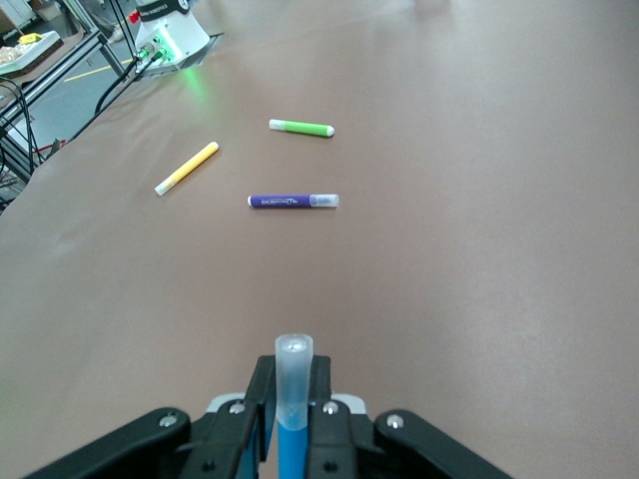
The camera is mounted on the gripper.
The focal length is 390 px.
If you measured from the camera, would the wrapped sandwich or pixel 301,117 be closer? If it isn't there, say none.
none
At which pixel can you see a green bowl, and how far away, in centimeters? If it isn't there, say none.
none
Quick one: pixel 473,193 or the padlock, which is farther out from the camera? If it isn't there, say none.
none
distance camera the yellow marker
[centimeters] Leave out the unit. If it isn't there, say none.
65.1
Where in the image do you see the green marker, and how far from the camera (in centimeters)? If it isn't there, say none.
301,128, 62.3 cm
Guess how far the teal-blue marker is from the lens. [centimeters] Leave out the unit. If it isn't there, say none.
15.3
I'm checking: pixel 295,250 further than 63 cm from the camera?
no
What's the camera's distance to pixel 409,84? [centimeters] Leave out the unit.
62.4
